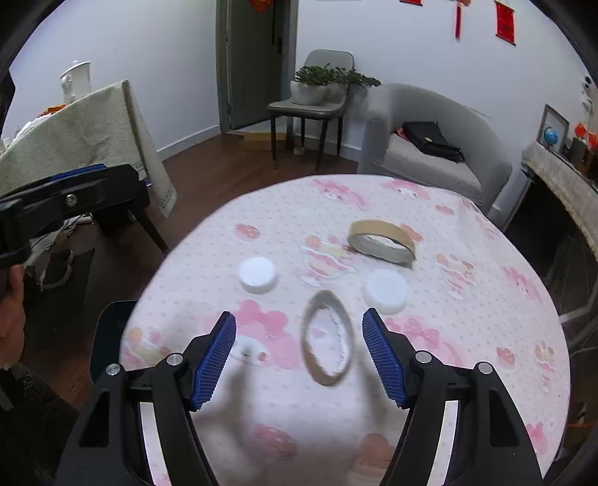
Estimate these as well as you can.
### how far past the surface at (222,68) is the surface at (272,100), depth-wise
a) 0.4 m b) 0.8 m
b

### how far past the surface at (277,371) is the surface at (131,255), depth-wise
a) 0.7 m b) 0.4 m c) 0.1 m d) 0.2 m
a

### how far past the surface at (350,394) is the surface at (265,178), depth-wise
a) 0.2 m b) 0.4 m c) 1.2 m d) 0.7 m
c

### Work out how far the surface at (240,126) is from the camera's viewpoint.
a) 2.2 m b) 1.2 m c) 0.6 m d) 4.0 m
a

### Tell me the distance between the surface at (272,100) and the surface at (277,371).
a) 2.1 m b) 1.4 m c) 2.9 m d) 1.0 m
c

